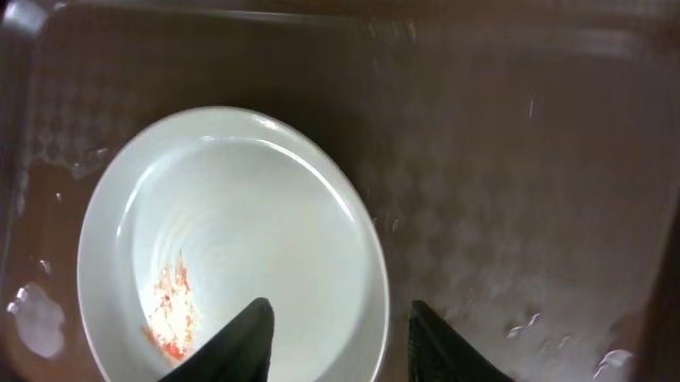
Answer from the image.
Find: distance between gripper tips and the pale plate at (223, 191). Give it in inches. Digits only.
5.1

